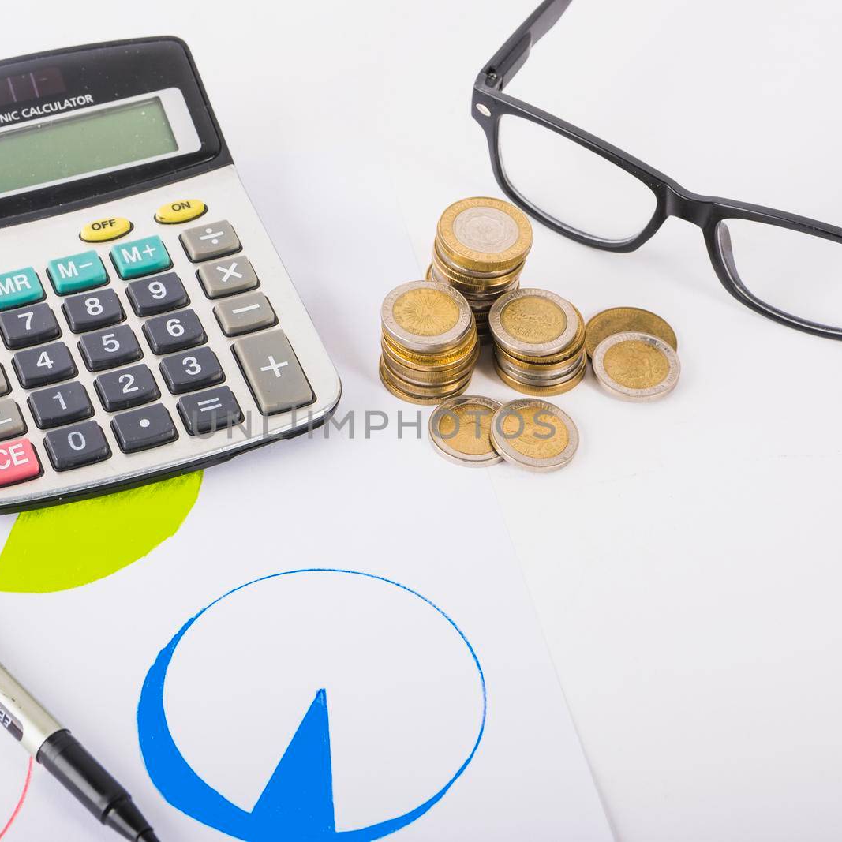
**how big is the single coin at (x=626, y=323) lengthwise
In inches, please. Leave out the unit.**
1.0

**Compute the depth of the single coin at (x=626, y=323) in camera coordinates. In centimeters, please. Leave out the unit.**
50.4

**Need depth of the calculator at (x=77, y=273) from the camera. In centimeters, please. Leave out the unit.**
47.7

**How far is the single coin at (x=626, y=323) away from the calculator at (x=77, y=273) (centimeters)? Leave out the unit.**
15.8

